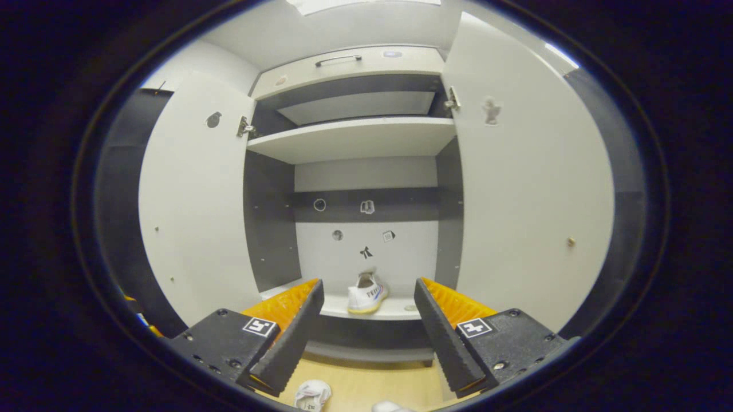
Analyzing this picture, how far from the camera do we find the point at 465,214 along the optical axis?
0.949ft

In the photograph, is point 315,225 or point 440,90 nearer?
point 440,90

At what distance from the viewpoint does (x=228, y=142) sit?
11.17 inches

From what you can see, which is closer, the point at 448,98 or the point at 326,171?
the point at 448,98

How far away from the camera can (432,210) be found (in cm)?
53.8

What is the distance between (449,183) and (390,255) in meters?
0.307

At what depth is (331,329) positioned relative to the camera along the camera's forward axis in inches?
19.05

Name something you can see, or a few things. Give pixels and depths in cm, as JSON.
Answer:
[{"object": "shoe cabinet", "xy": [355, 123], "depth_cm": 32.3}]

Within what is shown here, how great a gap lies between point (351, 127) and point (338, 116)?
11.54 inches

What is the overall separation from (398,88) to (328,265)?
2.153 feet

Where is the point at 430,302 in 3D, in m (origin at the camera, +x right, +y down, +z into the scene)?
(0.041, 0.069, 0.102)

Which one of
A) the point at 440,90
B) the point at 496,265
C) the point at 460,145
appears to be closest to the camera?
the point at 496,265

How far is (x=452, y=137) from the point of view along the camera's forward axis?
0.362m

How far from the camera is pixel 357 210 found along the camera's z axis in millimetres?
574

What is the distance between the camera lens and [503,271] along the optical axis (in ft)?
0.545

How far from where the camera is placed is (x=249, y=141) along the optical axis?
1.150 ft

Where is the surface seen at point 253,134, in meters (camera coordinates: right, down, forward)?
(-0.295, -0.224, 0.365)

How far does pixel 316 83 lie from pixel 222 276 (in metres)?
0.535
